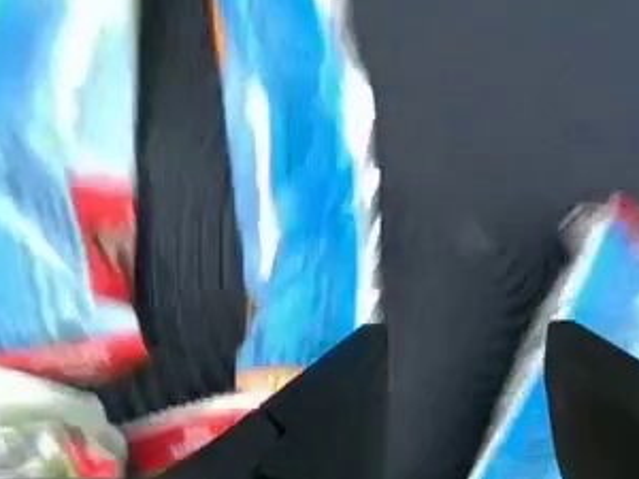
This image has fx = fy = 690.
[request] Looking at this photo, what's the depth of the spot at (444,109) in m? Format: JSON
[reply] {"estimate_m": 0.186}
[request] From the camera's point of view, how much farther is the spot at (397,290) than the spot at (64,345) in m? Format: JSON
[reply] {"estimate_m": 0.027}
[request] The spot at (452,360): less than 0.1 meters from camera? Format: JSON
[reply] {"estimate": false}
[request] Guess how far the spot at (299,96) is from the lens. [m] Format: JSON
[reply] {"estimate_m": 0.161}
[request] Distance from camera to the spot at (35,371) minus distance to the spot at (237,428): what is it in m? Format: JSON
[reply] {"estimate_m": 0.079}
